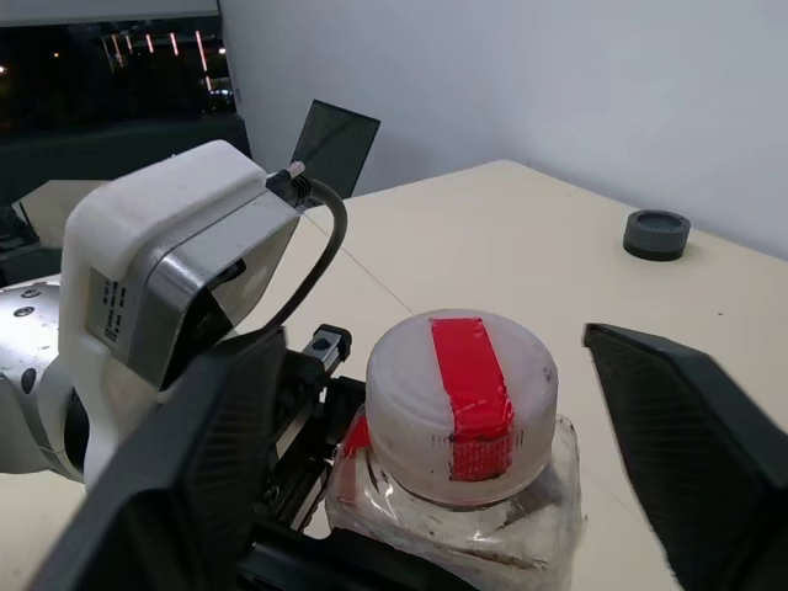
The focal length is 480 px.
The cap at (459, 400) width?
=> Something like 3.1 cm.
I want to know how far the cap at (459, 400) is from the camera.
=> It's roughly 7.5 cm from the lens.
